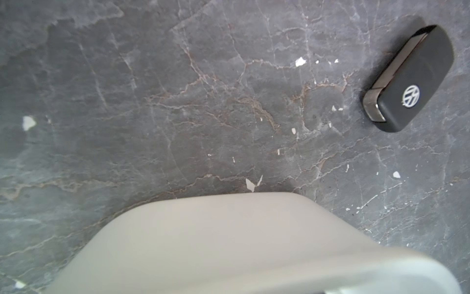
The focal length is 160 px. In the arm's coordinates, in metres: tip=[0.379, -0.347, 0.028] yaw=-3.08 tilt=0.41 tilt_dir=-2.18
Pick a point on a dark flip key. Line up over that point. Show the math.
Dark flip key: at (407, 84)
Spot straight below the gripper: (231, 226)
Error right in the image ≈ 0.100 m
Error up in the image ≈ 0.080 m
Image right, in the arm's axes = (cos(yaw), sin(yaw)) = (cos(-3.08), sin(-3.08)) = (-0.998, -0.062)
Image up, in the arm's axes = (-sin(yaw), cos(yaw)) = (0.062, -0.998)
Move = error right * image right + error up * image up = 0.100 * (-0.998, -0.062) + 0.080 * (0.062, -0.998) = (-0.095, -0.086) m
Goal = tip + move = (0.379, -0.347) + (-0.095, -0.086) = (0.284, -0.433) m
Length of the move = sqrt((-0.095)^2 + (-0.086)^2) = 0.128 m
Already lined up (within 0.02 m)? 0.128 >= 0.02, so no
